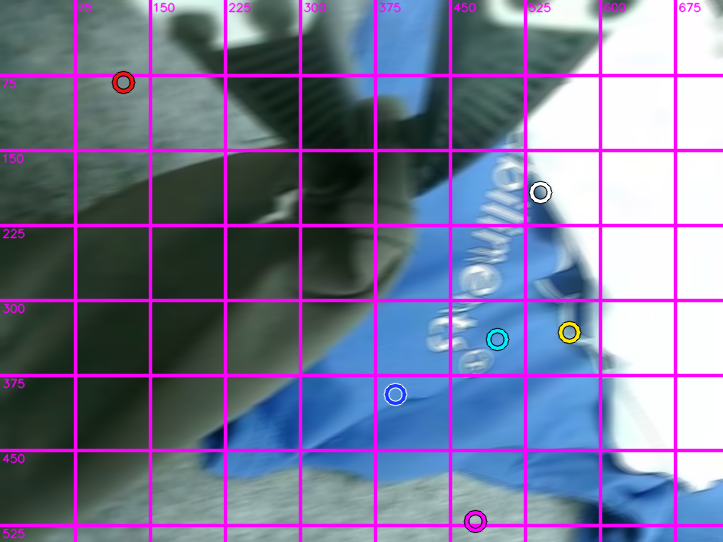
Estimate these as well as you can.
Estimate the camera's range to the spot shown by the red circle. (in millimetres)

Around 192 mm

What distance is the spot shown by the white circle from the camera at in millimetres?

Around 218 mm

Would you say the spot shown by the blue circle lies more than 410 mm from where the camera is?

No

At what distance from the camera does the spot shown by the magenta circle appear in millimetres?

Around 220 mm

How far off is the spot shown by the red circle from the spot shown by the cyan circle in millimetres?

Around 178 mm

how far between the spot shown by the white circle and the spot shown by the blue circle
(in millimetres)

Around 105 mm

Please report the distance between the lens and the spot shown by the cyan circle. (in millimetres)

Around 213 mm

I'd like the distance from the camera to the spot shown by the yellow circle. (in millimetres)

Around 221 mm

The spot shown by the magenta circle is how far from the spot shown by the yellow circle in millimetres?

Around 91 mm

